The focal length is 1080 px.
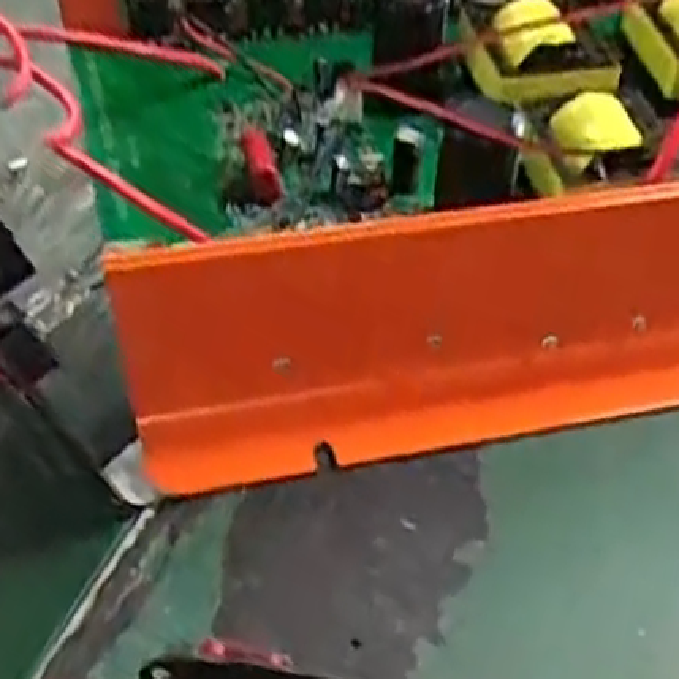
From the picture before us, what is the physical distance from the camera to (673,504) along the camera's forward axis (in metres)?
0.307

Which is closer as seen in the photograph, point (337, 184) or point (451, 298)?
point (451, 298)

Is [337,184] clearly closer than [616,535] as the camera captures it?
No

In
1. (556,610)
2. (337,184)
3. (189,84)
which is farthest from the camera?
(189,84)

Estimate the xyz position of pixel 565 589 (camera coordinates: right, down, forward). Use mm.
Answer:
(62, 68, 286)

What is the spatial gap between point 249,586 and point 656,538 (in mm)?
117

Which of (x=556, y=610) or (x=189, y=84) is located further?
(x=189, y=84)

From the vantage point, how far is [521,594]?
28.4cm

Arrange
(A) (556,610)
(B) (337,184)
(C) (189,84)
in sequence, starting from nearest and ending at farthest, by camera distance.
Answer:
1. (A) (556,610)
2. (B) (337,184)
3. (C) (189,84)

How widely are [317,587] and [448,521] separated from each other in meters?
0.043

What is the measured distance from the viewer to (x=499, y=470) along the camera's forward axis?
0.311m

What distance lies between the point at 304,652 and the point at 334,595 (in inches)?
0.76

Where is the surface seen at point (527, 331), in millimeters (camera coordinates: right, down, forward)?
(55, -2, 317)

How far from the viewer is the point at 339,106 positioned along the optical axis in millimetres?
393

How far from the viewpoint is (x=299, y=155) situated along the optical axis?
1.230 feet

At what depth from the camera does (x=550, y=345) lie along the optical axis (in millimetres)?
322

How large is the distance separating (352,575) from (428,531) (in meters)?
0.026

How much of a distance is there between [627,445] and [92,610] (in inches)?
6.39

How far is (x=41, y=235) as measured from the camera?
1.427ft

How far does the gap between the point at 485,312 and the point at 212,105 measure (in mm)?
143

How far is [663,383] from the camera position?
33.9 cm

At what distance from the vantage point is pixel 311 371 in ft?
0.988

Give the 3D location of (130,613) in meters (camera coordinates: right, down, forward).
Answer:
(-0.055, 0.072, 0.278)
